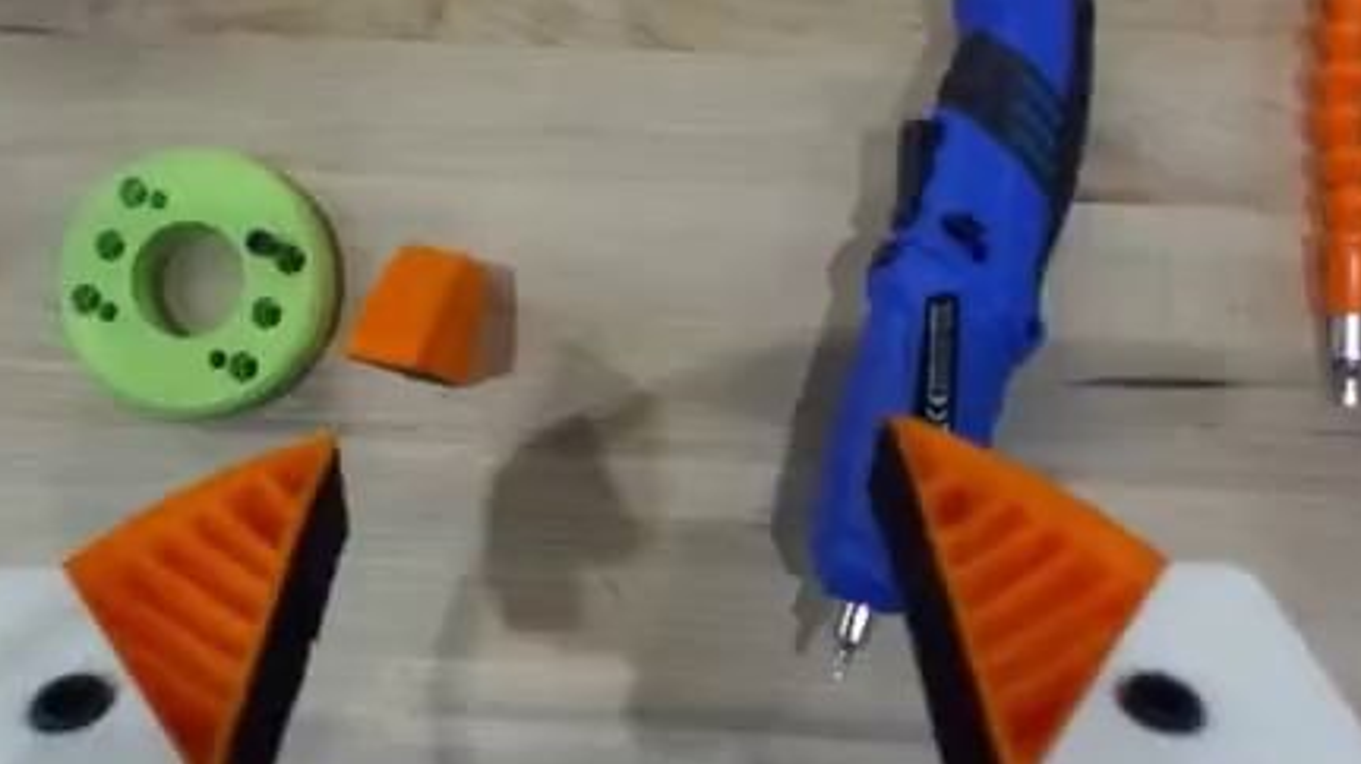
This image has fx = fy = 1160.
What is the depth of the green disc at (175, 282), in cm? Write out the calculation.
Physical span ≈ 9.1 cm
Edge pixels: (58, 282), (336, 282)
Span in pixels = 336 - 58 = 278 px
Distance from the camera = focal length · physical span / span in pixels = 1160 · 9.1 / 278 = 38.0 cm
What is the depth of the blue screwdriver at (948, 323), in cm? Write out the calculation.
Physical span ≈ 5.1 cm
Edge pixels: (870, 305), (1036, 344)
Span in pixels = √((1036 - 870)² + (344 - 305)²) = 171 px
Distance from the camera = focal length · physical span / span in pixels = 1160 · 5.1 / 171 = 34.6 cm
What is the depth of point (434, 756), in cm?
38.5
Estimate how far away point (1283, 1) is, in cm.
37.9
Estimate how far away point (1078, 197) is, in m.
0.381
